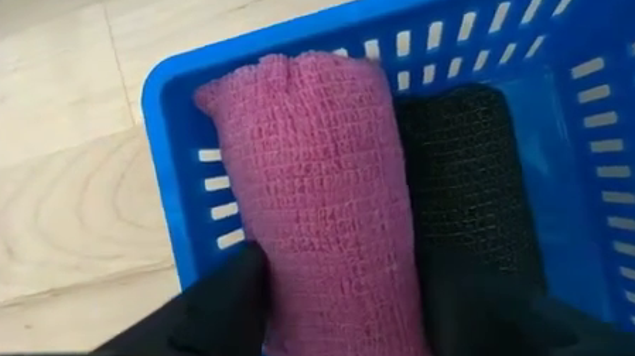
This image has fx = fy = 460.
up-down alignment to the pink woven-gauze oblong roll seen at [330, 225], tool frame (inches; use signs: + is up):
0.6
